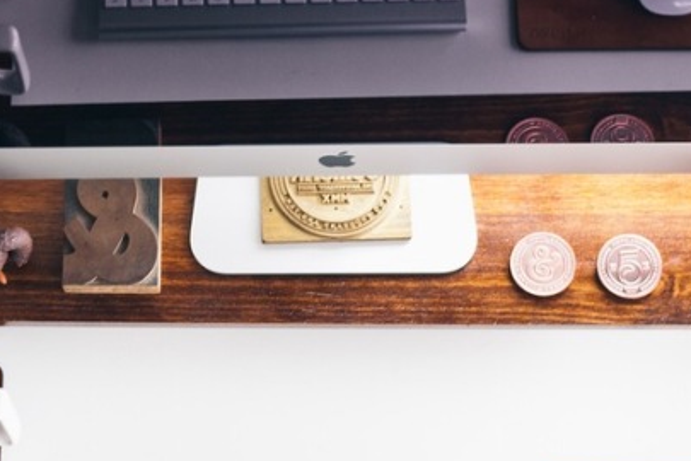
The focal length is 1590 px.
Seen from the camera, the monitor stand lies at a depth of 1.087 metres.
From one end to the other, the monitor stand is roughly 0.194 metres.
